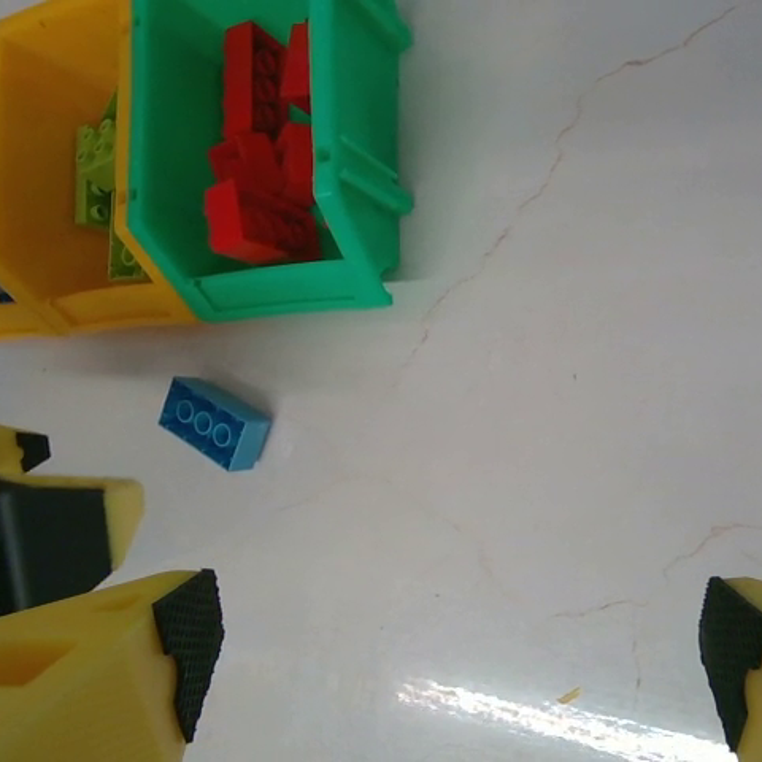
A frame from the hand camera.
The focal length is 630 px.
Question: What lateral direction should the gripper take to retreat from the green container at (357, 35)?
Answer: right

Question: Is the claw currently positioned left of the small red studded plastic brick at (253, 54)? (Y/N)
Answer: N

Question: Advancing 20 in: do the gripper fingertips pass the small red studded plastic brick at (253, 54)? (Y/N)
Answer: Y

